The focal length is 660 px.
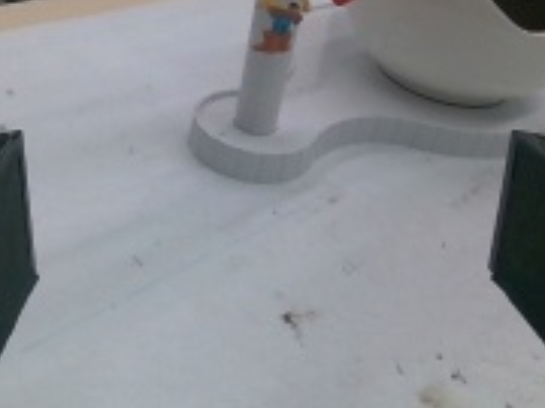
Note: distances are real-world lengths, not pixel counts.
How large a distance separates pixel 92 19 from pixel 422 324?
10.79 inches

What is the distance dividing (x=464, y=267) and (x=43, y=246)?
0.164 meters

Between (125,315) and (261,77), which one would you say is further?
(261,77)

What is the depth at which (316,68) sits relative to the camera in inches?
14.41

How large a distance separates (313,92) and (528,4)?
0.115 m

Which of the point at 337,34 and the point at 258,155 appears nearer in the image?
the point at 258,155

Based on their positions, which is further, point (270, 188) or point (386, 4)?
point (386, 4)

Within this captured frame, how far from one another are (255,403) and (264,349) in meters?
0.022

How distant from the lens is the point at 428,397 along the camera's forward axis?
217 millimetres

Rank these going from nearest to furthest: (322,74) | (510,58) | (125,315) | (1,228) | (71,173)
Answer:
(1,228), (125,315), (71,173), (510,58), (322,74)

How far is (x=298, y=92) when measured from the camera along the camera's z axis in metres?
0.340

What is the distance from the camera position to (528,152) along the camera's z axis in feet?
0.328

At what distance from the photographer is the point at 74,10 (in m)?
0.401

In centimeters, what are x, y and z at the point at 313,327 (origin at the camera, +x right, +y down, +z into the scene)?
(1.3, 4.2, 22.9)

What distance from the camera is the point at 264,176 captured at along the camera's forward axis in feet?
0.951

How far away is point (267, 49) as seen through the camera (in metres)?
0.251

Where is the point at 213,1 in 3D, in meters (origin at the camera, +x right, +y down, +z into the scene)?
(-0.042, -0.144, 0.457)

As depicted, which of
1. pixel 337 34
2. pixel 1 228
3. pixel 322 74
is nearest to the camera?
pixel 1 228

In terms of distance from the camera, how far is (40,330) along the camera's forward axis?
7.99 inches

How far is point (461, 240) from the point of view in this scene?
0.942ft

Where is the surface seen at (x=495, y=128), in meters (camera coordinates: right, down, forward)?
(0.113, -0.039, 0.348)

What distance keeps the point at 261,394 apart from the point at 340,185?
0.124 metres

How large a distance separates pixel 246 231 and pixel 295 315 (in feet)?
0.147
